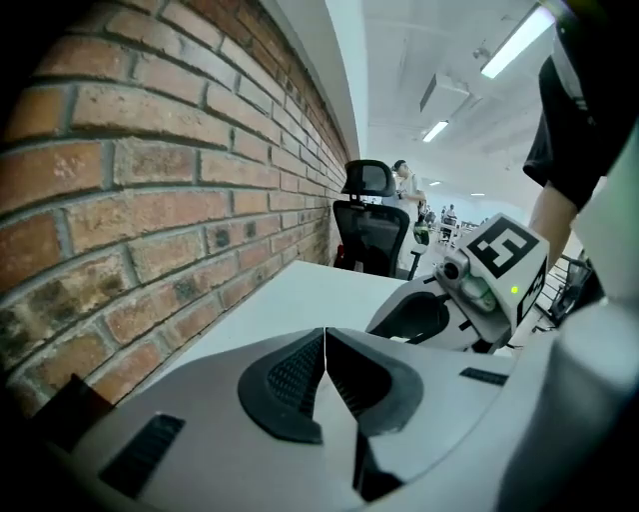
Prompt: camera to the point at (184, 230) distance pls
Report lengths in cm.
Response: 17 centimeters

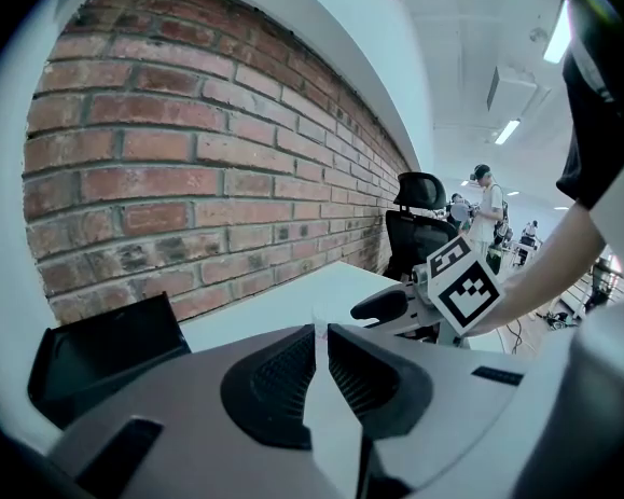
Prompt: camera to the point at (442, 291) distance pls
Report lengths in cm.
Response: 12 centimeters

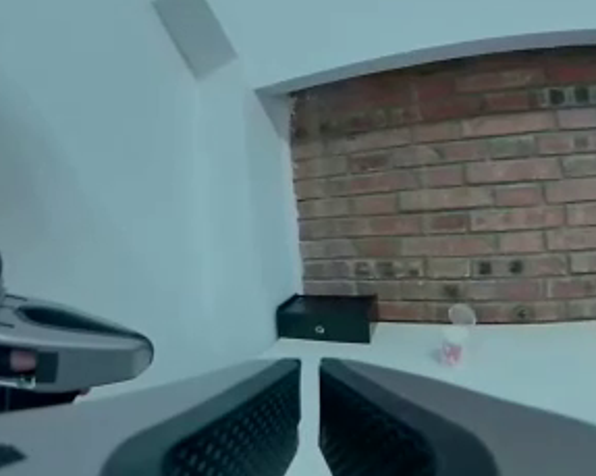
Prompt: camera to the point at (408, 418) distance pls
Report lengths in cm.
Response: 7 centimeters

